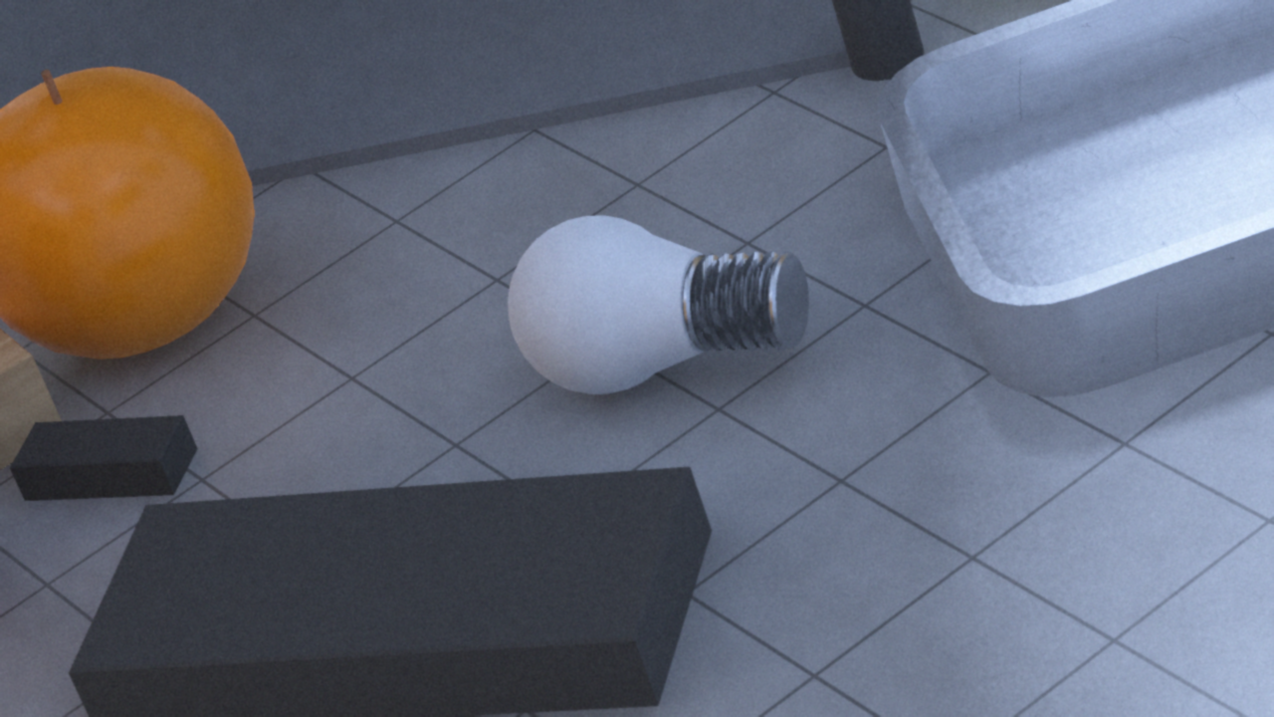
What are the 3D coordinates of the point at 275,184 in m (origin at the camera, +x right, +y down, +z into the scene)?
(-0.107, -0.051, 1.250)

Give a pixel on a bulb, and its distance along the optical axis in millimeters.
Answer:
(644,304), 1091 millimeters

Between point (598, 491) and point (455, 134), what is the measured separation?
0.21m

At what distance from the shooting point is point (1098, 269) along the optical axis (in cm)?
110.1

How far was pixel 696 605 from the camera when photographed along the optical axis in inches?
41.03

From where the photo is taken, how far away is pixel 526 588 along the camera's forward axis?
3.375ft

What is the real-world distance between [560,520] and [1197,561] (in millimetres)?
158

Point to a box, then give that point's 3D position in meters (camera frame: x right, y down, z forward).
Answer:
(401, 600), at (-0.058, 0.060, 1.038)

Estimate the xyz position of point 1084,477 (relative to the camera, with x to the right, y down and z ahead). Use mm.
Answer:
(110, 29, 1041)

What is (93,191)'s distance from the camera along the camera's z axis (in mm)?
1148

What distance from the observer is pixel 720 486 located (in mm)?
1077

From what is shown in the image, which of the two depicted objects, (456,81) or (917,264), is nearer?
(917,264)

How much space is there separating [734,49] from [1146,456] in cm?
24.1

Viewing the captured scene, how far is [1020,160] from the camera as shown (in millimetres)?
1150

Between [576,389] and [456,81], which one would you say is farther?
[456,81]

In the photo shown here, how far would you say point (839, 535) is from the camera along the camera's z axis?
1049 millimetres

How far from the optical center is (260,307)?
1.20 m

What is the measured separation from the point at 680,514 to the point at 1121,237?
153mm

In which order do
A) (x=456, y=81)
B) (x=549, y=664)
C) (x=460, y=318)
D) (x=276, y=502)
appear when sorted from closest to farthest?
(x=549, y=664) < (x=276, y=502) < (x=460, y=318) < (x=456, y=81)
